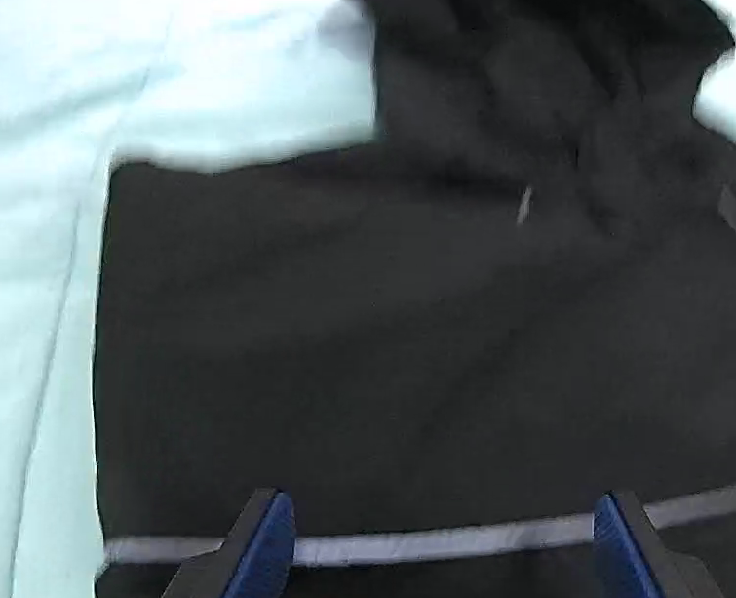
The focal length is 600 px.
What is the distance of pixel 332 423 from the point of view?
0.631ft

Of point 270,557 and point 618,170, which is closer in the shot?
point 270,557

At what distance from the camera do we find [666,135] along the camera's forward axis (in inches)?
12.24

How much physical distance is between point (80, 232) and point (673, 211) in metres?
0.295

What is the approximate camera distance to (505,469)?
189mm

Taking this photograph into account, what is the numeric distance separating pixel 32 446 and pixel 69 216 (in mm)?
117

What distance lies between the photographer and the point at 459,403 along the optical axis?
20.4 cm

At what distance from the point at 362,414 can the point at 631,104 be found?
262 mm

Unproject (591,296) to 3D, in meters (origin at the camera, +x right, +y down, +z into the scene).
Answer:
(0.094, -0.002, 0.243)

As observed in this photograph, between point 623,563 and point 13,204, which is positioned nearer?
point 623,563

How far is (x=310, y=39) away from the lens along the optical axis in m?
0.382

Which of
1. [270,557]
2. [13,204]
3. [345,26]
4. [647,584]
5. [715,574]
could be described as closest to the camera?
[647,584]

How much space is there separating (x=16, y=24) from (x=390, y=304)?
1.373 ft

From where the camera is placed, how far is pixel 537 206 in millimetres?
275

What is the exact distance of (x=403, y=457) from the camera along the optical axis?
0.188 metres

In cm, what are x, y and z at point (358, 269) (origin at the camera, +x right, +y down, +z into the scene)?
(-0.4, -1.1, 23.7)

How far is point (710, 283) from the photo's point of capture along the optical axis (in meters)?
0.253

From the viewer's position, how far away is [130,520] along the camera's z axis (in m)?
0.157

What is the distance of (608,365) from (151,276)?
18.1cm

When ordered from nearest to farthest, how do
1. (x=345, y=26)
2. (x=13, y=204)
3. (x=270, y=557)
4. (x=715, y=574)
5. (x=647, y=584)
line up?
1. (x=647, y=584)
2. (x=270, y=557)
3. (x=715, y=574)
4. (x=13, y=204)
5. (x=345, y=26)

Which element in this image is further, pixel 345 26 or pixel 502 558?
pixel 345 26

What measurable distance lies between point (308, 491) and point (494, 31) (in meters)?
0.306

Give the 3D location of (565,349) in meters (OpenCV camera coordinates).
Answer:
(0.077, 0.019, 0.225)
